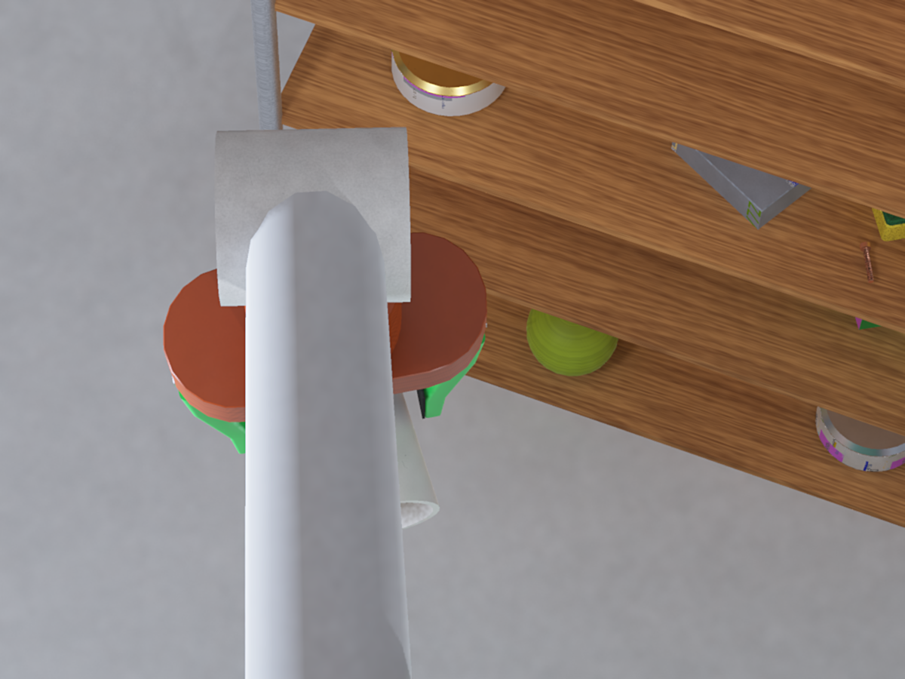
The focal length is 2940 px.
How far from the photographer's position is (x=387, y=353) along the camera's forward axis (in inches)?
37.89

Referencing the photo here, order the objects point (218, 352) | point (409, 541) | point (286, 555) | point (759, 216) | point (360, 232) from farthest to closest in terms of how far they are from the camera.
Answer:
point (409, 541) → point (759, 216) → point (218, 352) → point (360, 232) → point (286, 555)

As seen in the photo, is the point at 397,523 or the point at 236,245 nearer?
the point at 397,523

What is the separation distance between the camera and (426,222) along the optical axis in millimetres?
2215

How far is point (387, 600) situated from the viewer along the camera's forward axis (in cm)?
84.7

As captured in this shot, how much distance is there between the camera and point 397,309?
1.126 m

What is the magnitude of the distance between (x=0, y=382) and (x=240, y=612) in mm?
275

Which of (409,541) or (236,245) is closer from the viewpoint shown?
(236,245)

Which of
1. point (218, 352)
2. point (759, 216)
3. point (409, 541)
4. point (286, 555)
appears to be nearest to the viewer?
point (286, 555)

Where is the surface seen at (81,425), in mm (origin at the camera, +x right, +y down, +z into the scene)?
(-289, 67, 2292)

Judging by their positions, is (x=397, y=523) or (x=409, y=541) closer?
(x=397, y=523)

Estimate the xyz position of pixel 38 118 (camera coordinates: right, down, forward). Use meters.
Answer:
(-0.342, -0.182, 2.427)

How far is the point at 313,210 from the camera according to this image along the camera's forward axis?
100.0 cm

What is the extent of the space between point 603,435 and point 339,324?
4.462ft

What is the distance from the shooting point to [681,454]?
228.9 cm

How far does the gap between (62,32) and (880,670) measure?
2.828 feet

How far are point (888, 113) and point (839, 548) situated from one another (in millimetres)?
442

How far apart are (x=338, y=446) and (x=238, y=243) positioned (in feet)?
0.457

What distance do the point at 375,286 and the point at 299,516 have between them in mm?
136

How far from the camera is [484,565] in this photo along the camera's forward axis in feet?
7.351

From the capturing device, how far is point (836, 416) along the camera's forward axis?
2.259m

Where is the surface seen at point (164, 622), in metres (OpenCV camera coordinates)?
(-0.216, 0.213, 2.213)

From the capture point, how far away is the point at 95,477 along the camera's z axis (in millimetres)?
2270
